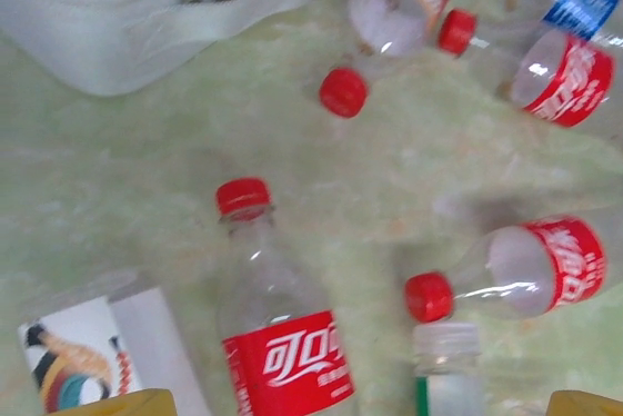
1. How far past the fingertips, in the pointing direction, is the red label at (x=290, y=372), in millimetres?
About 83 millimeters
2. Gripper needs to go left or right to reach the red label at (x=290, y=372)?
Left
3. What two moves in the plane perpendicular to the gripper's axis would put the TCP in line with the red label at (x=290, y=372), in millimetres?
34 millimeters left, 80 millimeters down
